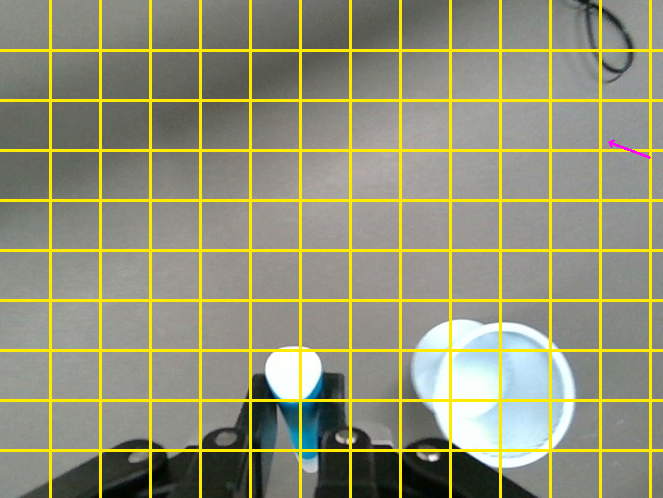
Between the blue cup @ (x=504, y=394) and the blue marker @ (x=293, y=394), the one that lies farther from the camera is the blue cup.
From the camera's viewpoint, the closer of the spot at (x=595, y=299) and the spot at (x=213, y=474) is the spot at (x=213, y=474).
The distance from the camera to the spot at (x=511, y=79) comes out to 17.1 inches.
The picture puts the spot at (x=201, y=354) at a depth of 15.6 inches.
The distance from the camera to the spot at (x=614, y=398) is 16.3 inches.
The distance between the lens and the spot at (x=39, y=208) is 15.8 inches.
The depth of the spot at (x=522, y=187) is 16.7 inches.
